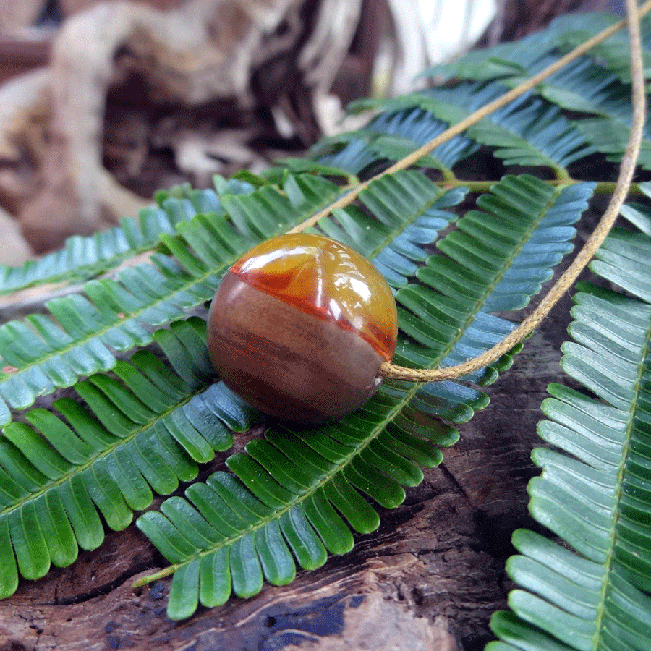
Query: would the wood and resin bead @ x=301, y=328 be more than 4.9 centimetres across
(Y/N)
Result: N
